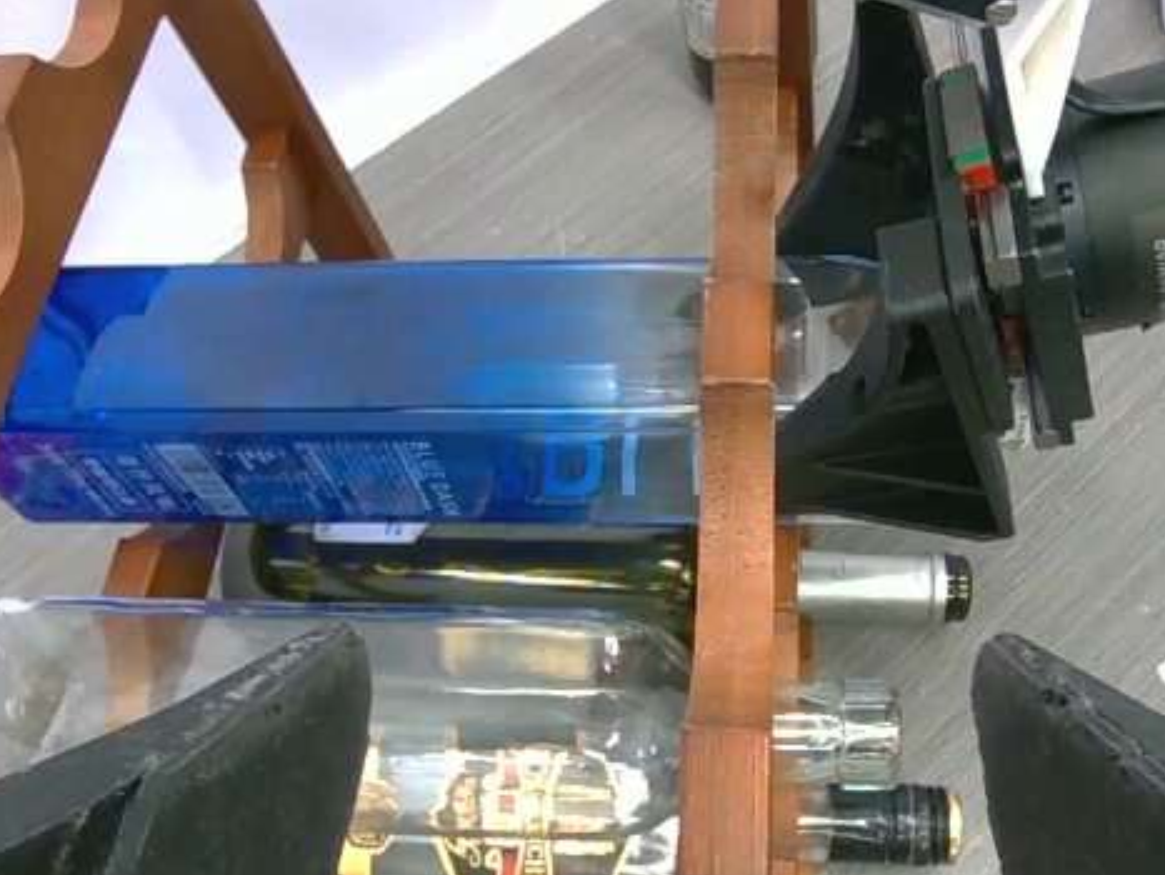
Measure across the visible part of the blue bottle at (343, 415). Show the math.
Actual span ≈ 7.8 cm
Endpoints: (343, 263), (343, 521)
Span in the image = 521 − 263 = 258 px
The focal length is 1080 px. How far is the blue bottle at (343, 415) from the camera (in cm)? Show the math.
Distance = focal length × actual span / span in the image = 1080 × 7.8 / 258 = 32.7 cm
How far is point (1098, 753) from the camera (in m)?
0.10
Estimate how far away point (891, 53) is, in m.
0.25
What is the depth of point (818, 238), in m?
0.30
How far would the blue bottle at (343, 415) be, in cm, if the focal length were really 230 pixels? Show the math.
Distance = focal length × actual span / span in the image = 230 × 7.8 / 258 = 7.0 cm
